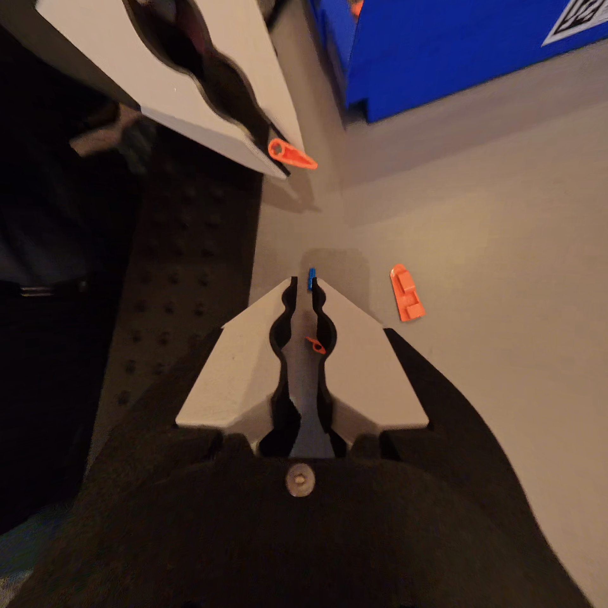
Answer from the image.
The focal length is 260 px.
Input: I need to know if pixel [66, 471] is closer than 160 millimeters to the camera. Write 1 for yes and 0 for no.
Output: 0
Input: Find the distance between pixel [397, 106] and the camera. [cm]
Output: Close to 18.9 centimeters.
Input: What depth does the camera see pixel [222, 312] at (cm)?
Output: Maybe 17.7 centimeters.
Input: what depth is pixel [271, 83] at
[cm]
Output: Depth: 10.3 centimeters.
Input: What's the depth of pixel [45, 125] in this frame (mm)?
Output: Roughly 196 millimeters from the viewpoint.
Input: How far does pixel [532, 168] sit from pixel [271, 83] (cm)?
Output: 18.0 centimeters or so.
